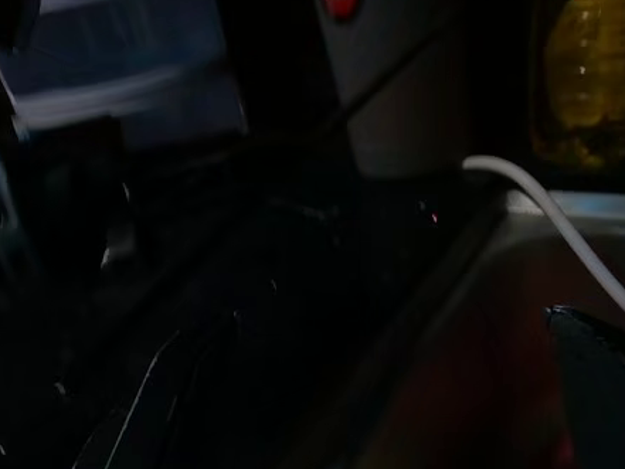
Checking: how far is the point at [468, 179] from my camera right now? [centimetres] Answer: 45.8
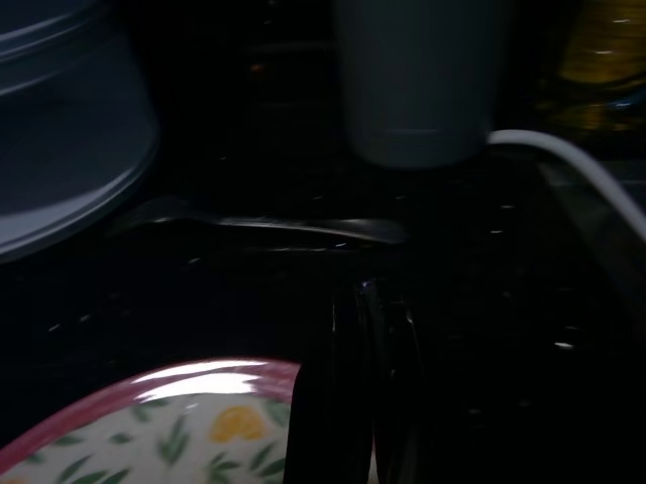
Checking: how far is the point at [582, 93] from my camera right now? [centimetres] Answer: 31.2
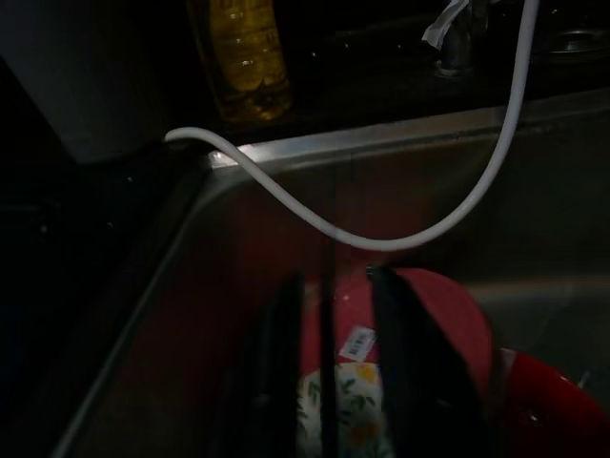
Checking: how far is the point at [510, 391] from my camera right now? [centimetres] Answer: 31.0
